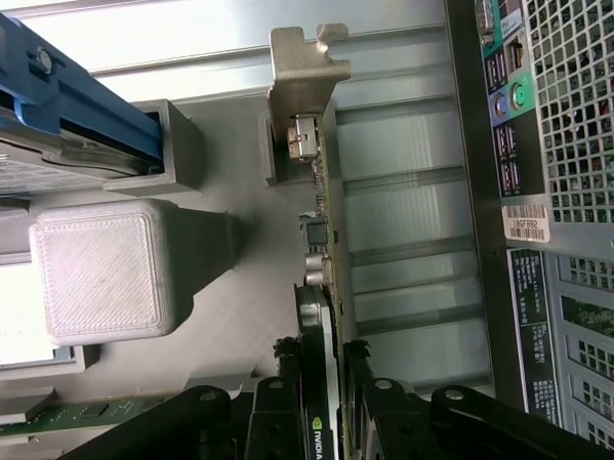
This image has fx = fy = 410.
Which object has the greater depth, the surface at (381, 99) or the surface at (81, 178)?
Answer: the surface at (381, 99)
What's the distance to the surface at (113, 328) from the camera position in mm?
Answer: ~80 mm
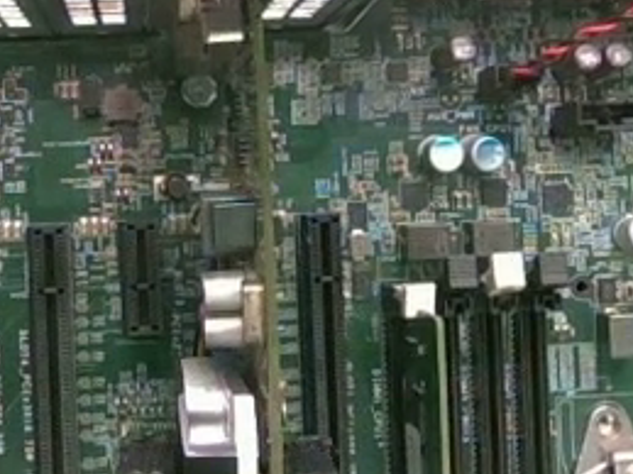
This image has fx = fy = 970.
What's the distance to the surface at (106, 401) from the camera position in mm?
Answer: ~218 mm
